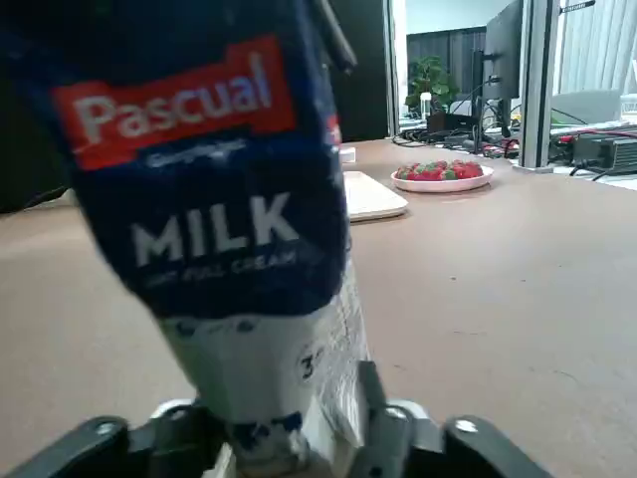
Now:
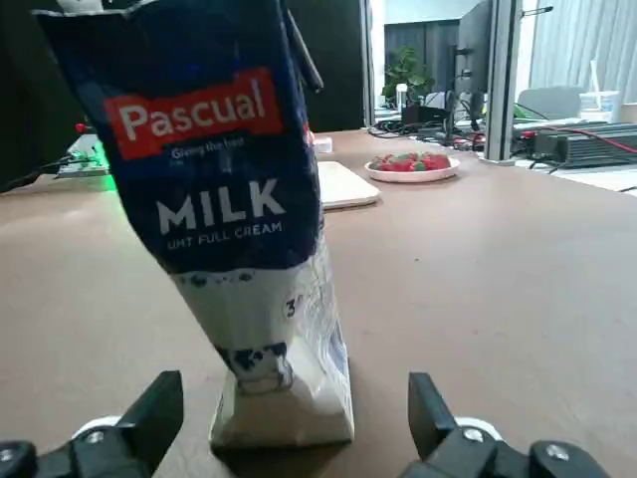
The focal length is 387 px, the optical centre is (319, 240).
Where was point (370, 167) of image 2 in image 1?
[396, 177]
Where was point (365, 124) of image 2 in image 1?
[389, 134]
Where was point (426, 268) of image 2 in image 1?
[464, 288]
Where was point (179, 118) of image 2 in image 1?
moved
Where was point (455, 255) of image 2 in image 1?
[496, 273]
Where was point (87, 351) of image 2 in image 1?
[86, 382]
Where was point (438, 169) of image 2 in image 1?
[470, 178]
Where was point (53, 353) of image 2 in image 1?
[50, 384]
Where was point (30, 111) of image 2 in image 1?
hidden
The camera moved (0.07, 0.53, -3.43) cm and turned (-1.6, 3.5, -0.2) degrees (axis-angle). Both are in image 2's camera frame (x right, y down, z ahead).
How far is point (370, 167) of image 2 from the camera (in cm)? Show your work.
Match in image 1: (396, 177)
Lens distortion: small
Without the rotation = (396, 177) rotated by (1.6, -3.5, 0.2) degrees = (372, 167)
Parallax in x = 372 - 370 = 2 px, too small to triangulate
Estimated depth ≈ 76.0 cm
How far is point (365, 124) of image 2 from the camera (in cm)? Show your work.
Match in image 1: (389, 134)
Lens distortion: small
Without the rotation = (389, 134) rotated by (1.6, -3.5, 0.2) degrees = (366, 124)
Parallax in x = 366 - 365 = 1 px, too small to triangulate
Estimated depth ≈ 180.5 cm
